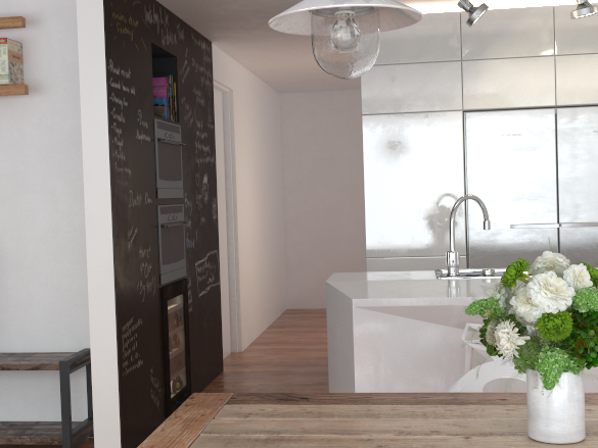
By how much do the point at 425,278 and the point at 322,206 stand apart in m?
6.07

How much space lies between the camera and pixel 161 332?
5234mm

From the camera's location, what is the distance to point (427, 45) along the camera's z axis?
5722 millimetres

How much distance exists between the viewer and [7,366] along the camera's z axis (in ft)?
15.6

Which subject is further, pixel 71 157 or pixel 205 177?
pixel 205 177

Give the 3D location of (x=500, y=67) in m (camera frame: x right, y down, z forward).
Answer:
(1.25, -0.97, 5.67)

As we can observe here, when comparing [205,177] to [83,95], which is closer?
[83,95]

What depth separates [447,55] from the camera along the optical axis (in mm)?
5712

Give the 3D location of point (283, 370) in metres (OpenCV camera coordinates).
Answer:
(-0.12, 1.11, 6.85)

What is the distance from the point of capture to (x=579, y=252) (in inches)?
223

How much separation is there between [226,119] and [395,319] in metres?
4.09

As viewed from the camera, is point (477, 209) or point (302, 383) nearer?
point (477, 209)

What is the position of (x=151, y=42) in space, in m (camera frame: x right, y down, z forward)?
(-0.85, -1.05, 5.22)

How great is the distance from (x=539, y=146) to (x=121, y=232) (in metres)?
2.69

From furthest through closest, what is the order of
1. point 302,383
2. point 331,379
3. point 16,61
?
point 302,383 > point 16,61 > point 331,379

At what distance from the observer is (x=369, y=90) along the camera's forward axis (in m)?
5.78

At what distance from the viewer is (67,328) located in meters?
5.06

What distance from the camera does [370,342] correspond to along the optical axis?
392cm

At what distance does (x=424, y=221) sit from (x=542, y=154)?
833 millimetres

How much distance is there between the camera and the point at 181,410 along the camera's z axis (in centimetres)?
253

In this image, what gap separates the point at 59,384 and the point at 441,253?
246 cm

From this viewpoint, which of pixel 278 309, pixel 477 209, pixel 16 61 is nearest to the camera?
pixel 16 61

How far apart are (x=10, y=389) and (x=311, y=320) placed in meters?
4.73
